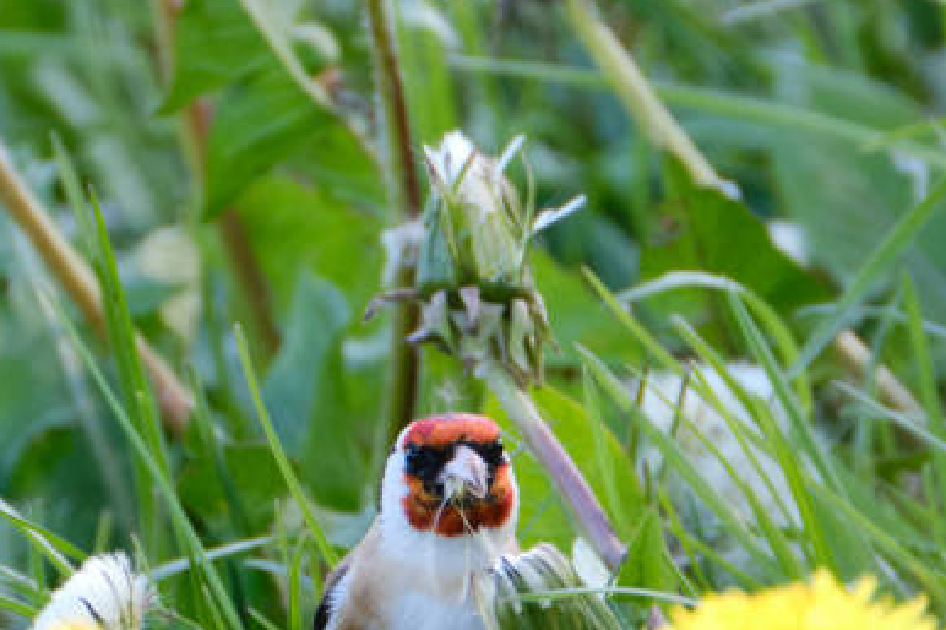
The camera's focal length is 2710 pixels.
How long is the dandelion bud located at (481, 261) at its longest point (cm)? 4.5
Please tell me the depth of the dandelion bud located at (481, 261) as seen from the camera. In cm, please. 46.7
